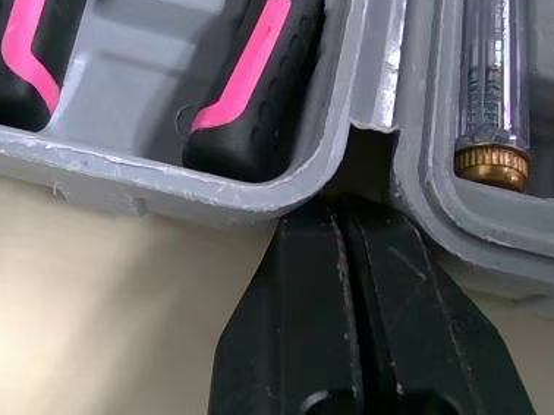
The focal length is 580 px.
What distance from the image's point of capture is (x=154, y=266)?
10.0cm

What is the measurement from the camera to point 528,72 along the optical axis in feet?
0.323

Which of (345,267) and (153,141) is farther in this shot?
(153,141)

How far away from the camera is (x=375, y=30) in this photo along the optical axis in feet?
0.272

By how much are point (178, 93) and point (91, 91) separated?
15mm

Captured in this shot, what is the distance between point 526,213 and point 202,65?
0.059 metres

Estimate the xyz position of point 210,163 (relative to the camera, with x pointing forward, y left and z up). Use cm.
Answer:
(8.1, 0.9, 0.6)

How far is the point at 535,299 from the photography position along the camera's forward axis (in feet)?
0.283

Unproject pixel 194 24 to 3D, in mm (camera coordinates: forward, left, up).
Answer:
(99, 15, 32)

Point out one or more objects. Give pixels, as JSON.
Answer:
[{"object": "clear-handled tester screwdriver", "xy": [494, 25]}]

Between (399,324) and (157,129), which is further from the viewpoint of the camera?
(157,129)

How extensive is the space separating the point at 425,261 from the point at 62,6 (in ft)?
0.217

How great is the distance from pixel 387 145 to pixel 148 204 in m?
0.035

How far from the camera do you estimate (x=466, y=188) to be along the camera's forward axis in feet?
0.255

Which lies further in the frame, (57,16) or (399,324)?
(57,16)

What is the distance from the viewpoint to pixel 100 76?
9.8cm

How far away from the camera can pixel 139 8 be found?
3.86 inches

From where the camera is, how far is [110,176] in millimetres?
72
